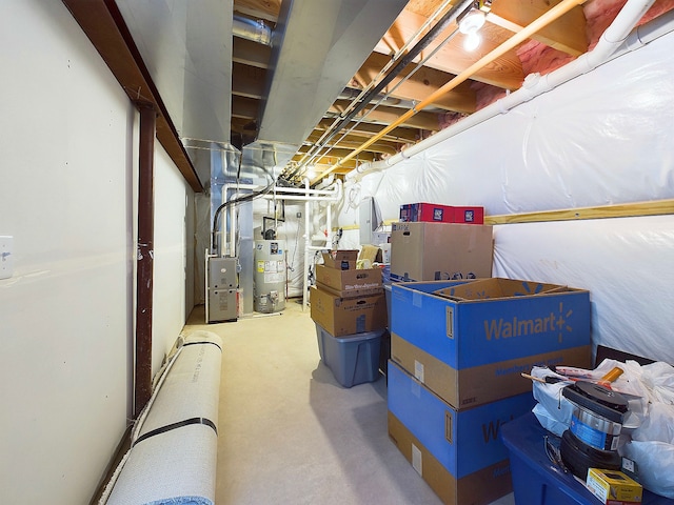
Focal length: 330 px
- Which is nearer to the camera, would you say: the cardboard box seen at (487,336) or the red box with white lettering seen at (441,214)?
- The cardboard box.
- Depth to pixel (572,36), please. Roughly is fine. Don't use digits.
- Four feet.
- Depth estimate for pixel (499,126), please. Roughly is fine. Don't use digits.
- Five feet.
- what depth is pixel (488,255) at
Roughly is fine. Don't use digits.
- Five feet.
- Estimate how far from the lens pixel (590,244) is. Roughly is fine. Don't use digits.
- Four feet.
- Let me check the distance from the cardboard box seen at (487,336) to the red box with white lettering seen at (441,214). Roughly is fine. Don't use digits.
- Two feet.
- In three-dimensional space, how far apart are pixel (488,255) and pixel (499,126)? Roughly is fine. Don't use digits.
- Two feet.
